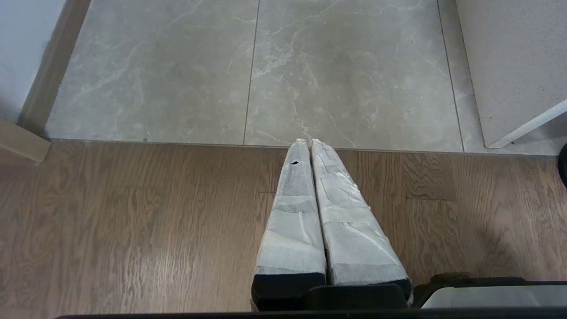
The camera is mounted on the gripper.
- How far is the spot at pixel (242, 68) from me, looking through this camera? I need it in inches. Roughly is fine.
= 35
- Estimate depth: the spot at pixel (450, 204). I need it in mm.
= 743
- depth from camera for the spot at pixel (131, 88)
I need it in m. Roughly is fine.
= 0.88
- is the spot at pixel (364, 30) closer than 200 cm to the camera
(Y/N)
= Y.
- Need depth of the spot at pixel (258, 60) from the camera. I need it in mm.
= 907
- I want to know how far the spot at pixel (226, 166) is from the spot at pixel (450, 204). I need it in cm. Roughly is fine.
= 60
